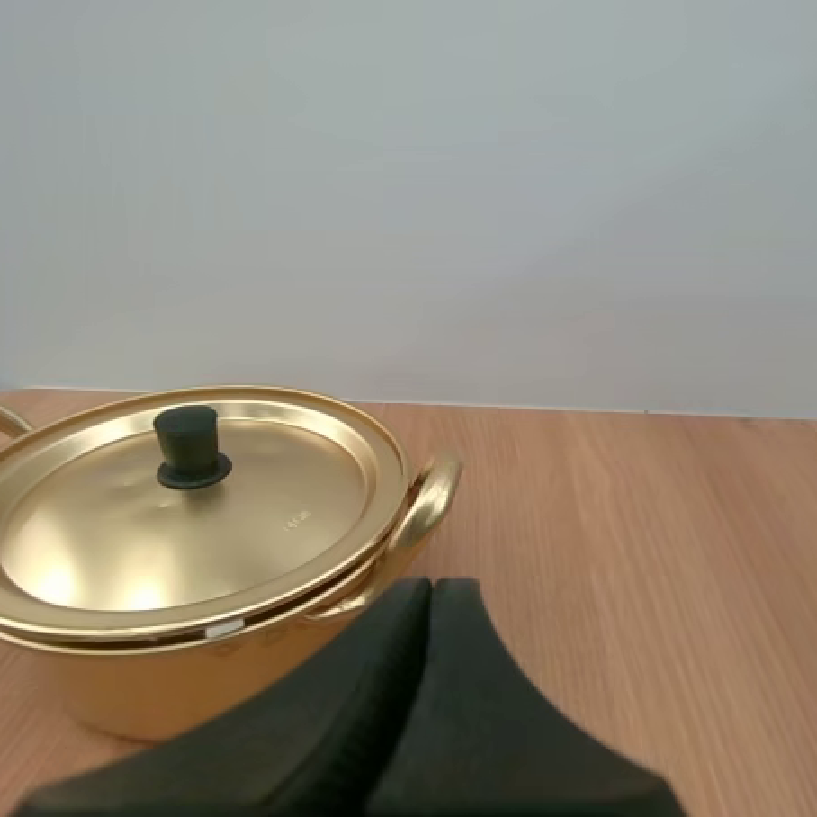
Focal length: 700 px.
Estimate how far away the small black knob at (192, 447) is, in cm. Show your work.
Physical size ≈ 3.2 cm
Opposite edges: (189, 405), (195, 487)
Apparent size = √((195 - 189)² + (487 - 405)²) = 82 px
Distance = focal length · physical size / apparent size = 700 · 3.2 / 82 = 27.3 cm
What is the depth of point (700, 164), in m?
0.428
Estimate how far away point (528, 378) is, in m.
0.498
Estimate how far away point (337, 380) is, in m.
0.495
